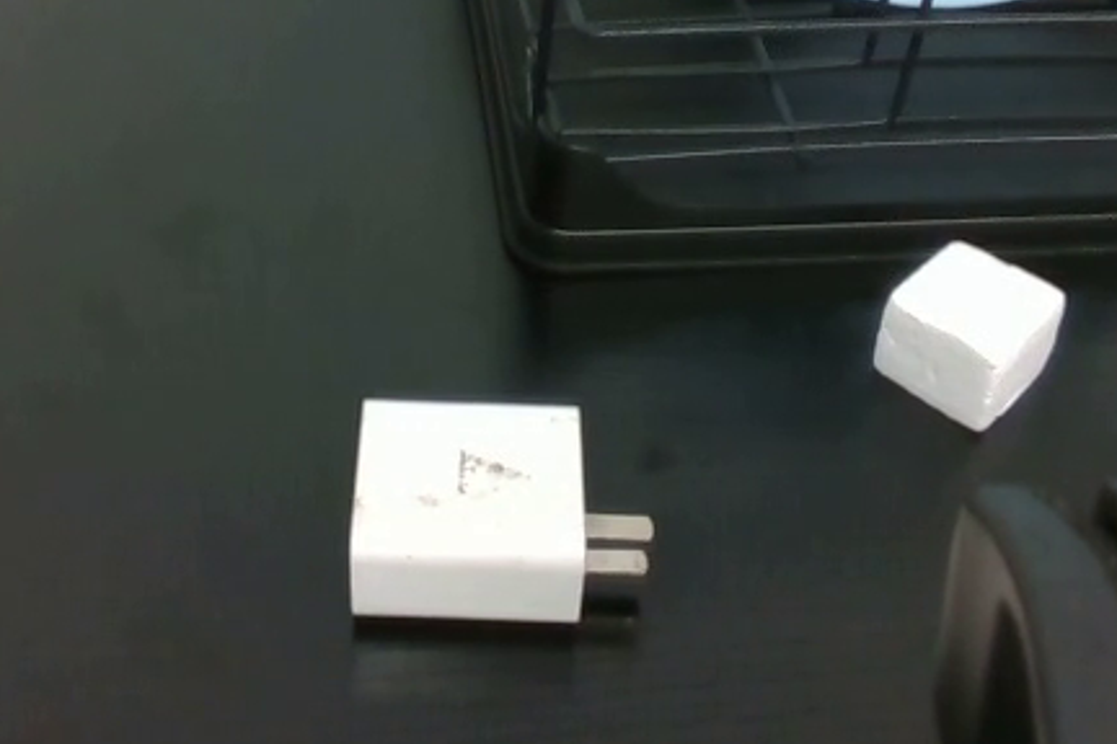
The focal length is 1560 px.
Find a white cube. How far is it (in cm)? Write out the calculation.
Location: (968, 331)
Edge pixels: (898, 286), (1038, 375)
Apparent span = sqrt((1038 - 898)^2 + (375 - 286)^2) = 166 px
Real span ≈ 4.5 cm
Distance = focal length * real span / apparent span = 1560 * 4.5 / 166 = 42.3 cm
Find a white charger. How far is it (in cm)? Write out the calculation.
Location: (474, 512)
Edge pixels: (356, 508), (638, 516)
Apparent span = sqrt((638 - 356)^2 + (516 - 508)^2) = 282 px
Real span ≈ 6.8 cm
Distance = focal length * real span / apparent span = 1560 * 6.8 / 282 = 37.6 cm
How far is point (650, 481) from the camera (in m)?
0.41
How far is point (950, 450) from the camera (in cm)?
41.8
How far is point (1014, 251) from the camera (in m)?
0.48
